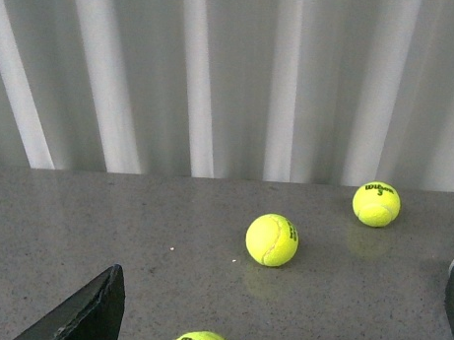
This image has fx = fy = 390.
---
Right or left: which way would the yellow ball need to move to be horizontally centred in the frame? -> left
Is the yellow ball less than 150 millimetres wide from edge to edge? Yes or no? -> yes
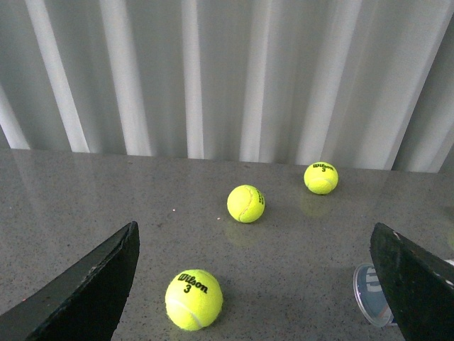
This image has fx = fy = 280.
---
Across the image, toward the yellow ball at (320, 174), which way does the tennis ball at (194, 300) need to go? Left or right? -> right
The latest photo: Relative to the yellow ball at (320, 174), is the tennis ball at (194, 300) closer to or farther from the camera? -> closer
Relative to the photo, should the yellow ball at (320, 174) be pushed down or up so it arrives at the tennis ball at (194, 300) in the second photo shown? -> down
